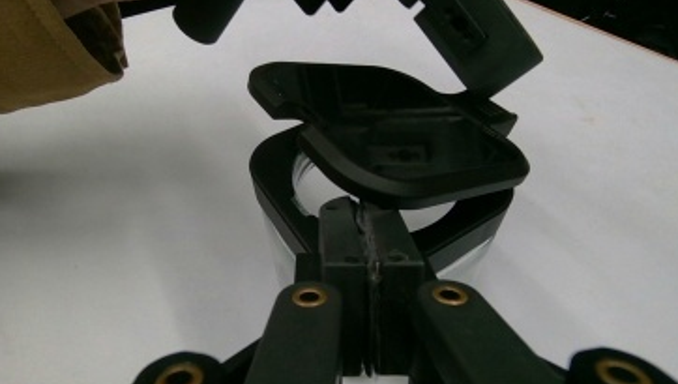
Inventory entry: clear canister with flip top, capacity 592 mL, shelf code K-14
What is the depth value of the black hinged lid near (394, 141)? (in millimeters) A rough figure will do.
151
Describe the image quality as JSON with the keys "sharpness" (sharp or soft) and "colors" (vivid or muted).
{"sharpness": "soft", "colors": "muted"}
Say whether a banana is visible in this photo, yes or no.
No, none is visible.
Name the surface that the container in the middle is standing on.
a white tabletop
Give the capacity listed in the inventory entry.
592 mL
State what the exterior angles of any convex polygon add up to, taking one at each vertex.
The exterior angles of any convex polygon add up to 360 degrees.
